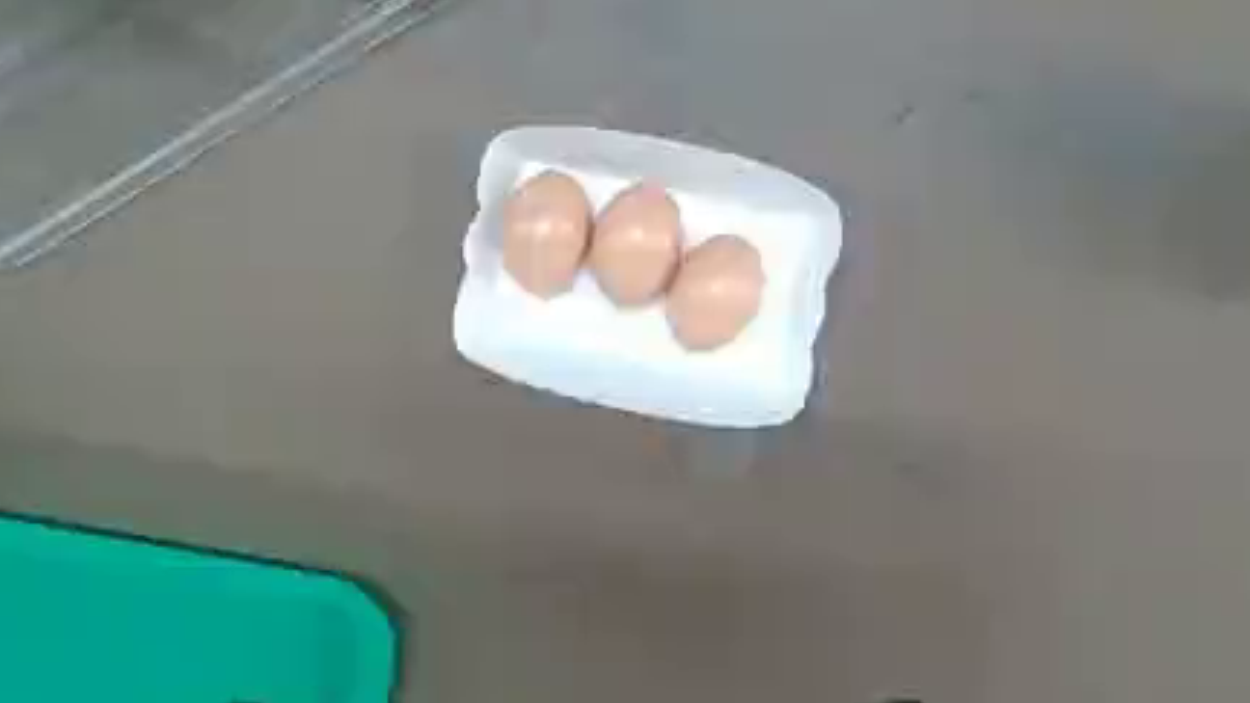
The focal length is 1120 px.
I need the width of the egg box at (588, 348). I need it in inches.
Around 6.9 inches

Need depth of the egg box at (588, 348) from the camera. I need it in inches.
Around 21.3 inches

